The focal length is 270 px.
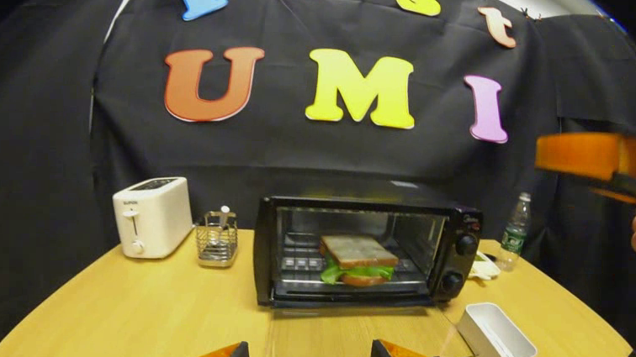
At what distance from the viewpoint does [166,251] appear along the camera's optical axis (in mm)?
480

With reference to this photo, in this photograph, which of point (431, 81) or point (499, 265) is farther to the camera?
point (431, 81)

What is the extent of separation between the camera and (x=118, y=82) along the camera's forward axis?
642 mm

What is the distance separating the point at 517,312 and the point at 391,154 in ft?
1.967

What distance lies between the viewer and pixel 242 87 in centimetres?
74.2

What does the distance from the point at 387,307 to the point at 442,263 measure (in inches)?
4.67

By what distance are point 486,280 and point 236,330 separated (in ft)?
1.647

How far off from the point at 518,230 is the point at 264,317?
575mm

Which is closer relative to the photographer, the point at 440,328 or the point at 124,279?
the point at 440,328

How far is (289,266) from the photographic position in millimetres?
406

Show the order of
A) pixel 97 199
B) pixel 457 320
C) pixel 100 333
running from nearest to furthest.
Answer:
pixel 100 333 → pixel 457 320 → pixel 97 199

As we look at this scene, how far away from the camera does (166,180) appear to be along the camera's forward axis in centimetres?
59.2

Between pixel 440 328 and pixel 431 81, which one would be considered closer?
pixel 440 328

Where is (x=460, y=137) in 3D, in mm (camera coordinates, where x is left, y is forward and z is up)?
(-475, 814, 181)

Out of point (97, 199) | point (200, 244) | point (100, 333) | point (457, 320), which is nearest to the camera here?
point (100, 333)

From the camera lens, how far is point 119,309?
0.944 ft

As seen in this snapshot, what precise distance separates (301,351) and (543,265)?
1.087 metres

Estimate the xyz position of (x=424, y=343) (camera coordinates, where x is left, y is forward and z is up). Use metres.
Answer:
(-0.152, 0.282, -0.249)

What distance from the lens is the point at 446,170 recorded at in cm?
82.0

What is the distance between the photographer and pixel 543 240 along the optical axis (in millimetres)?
809

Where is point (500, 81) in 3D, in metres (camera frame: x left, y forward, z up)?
(-0.666, 0.781, 0.465)

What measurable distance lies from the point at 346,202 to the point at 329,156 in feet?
1.491

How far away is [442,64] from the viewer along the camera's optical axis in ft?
2.582
